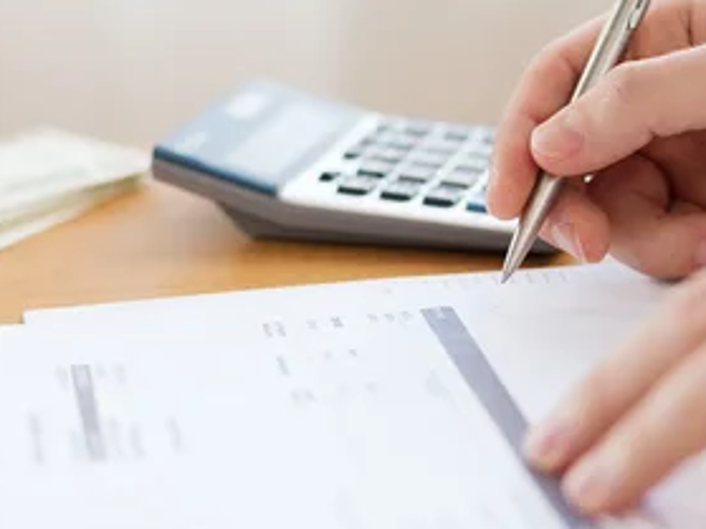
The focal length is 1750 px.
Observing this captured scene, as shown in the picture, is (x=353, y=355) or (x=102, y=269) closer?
(x=353, y=355)

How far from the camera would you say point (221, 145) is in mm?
827

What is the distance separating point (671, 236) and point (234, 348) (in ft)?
0.65

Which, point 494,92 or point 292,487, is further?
point 494,92

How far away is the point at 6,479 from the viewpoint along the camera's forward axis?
1.72 feet

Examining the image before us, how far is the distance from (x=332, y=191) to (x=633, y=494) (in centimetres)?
35

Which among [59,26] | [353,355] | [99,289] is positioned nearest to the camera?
[353,355]

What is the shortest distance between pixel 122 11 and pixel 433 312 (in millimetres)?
807

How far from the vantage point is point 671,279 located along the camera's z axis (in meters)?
0.72

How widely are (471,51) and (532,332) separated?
84 cm

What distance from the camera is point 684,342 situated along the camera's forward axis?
0.48 metres

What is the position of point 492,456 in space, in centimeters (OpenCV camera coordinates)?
(4, 6, 52)

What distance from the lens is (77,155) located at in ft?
3.15

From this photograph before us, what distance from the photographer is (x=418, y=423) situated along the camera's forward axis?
0.55m

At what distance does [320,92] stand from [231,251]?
664 millimetres

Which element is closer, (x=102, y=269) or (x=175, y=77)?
(x=102, y=269)

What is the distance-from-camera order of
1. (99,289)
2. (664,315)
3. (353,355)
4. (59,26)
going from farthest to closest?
1. (59,26)
2. (99,289)
3. (353,355)
4. (664,315)

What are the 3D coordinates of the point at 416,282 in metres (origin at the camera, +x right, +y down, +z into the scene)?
(0.03, 0.01, 0.71)

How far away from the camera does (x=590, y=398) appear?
0.50 meters

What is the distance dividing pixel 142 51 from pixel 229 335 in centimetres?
81

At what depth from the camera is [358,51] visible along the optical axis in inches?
56.8

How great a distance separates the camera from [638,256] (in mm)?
720

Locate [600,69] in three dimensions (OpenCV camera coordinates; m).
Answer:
(0.10, -0.08, 0.72)
